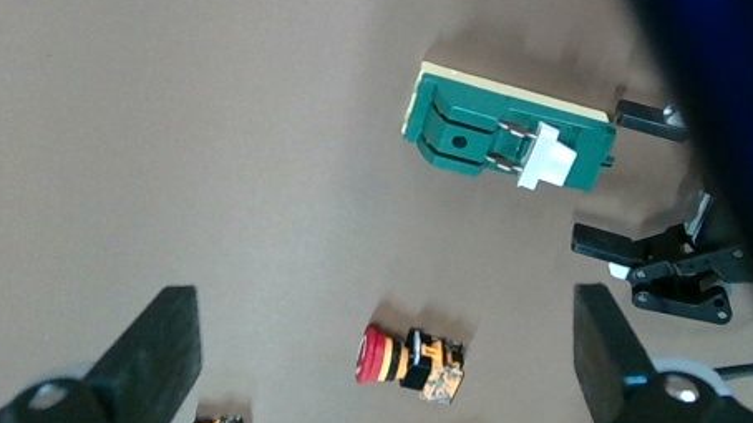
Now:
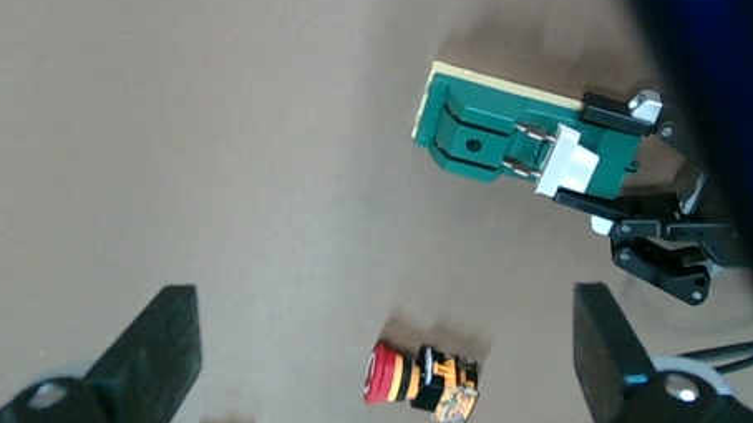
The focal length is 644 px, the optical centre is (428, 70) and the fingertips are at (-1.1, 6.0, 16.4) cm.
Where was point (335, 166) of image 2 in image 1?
[329, 160]
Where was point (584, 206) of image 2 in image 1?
[563, 198]
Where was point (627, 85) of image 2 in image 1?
[608, 85]
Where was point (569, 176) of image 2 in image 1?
[549, 171]
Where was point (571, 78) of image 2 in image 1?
[551, 78]
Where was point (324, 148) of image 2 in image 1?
[318, 143]
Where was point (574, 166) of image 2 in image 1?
[553, 161]
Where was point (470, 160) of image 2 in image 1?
[456, 155]
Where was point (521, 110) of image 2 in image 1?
[504, 109]
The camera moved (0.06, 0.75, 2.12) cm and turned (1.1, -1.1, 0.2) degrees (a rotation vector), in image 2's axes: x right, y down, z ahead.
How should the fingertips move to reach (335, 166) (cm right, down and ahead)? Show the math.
In image 1: (329, 160)
Lens distortion: small
With the camera's turn undone = (329, 160) rotated by (-1.1, 1.1, -0.2) degrees = (342, 173)
Shift in x = 342 − 335 = 7 px, too small to triangulate
Depth ≈ 39.5 cm
Right of the camera = (x − centre x) × depth ÷ focal length = (335 − 428) × 39.5 ÷ 644 = -5.7 cm
Down from the camera = (y − centre y) × depth ÷ focal length = (166 − 70) × 39.5 ÷ 644 = 5.9 cm
From the fingertips = (right, down, depth) − fingertips = (-5.7, 5.9, 39.5) − (-1.1, 6.0, 16.4) = (-4.6, -0.1, 23.1) cm
If I closed now, would that point be between the fingertips? no
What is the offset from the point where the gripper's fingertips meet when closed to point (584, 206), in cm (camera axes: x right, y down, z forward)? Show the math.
In image 1: (563, 198)
Lens distortion: small
With the camera's turn undone = (563, 198) rotated by (-1.1, 1.1, -0.2) degrees = (577, 211)
Shift in x = 577 − 584 = -7 px, too small to triangulate
Depth ≈ 35.9 cm
Right of the camera = (x − centre x) × depth ÷ focal length = (584 − 428) × 35.9 ÷ 644 = 8.7 cm
Down from the camera = (y − centre y) × depth ÷ focal length = (206 − 70) × 35.9 ÷ 644 = 7.6 cm
From the fingertips = (right, down, depth) − fingertips = (8.7, 7.6, 35.9) − (-1.1, 6.0, 16.4) = (9.8, 1.6, 19.5) cm
If I closed now, would that point be between the fingertips? no
